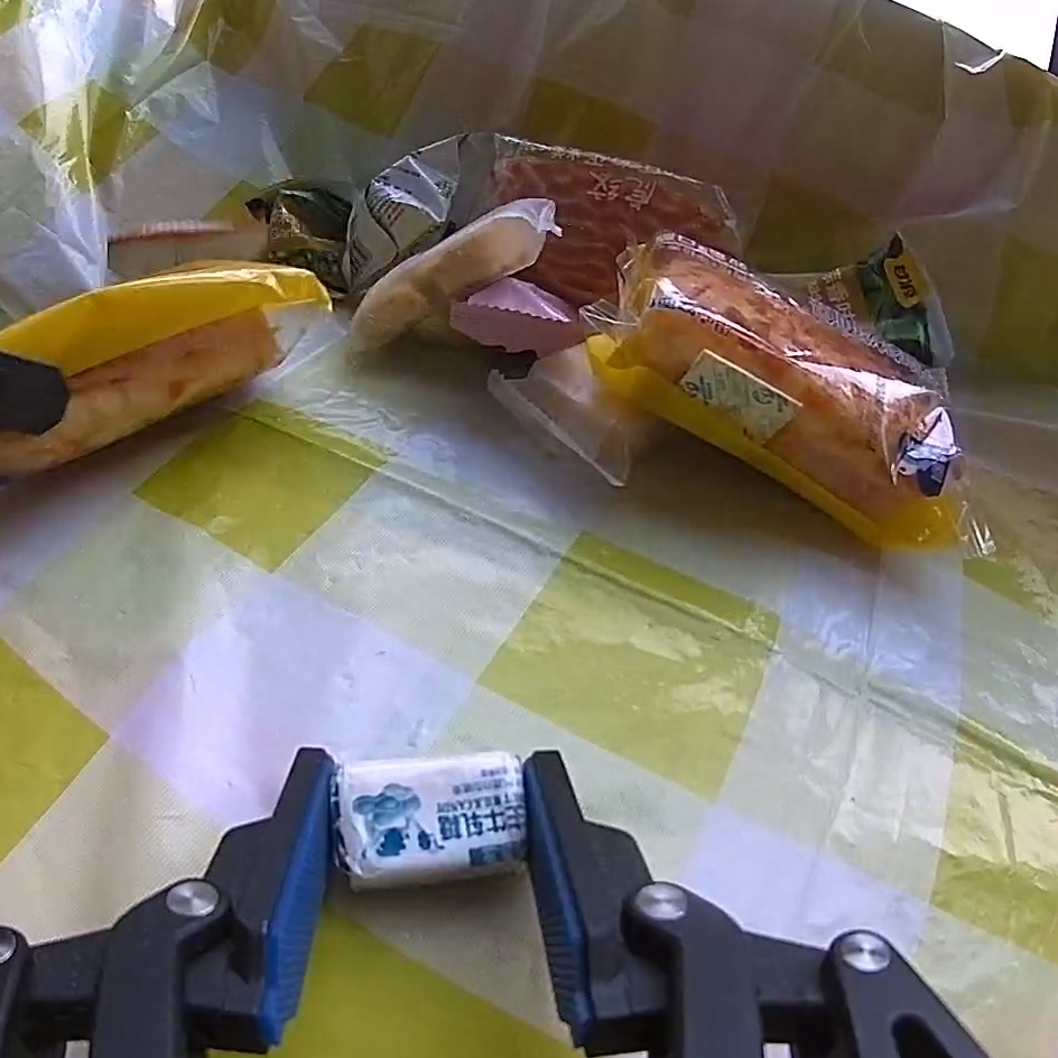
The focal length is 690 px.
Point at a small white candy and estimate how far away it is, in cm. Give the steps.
Pixel: (442, 819)
Edge pixels: (426, 758), (435, 881)
Apparent size = sqrt((435 - 426)**2 + (881 - 758)**2) = 123 px
Real size ~ 2.1 cm
Distance = focal length * real size / apparent size = 690 * 2.1 / 123 = 11.8 cm
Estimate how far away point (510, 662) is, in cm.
14.6
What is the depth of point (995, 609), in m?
0.155
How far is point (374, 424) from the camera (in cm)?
20.1
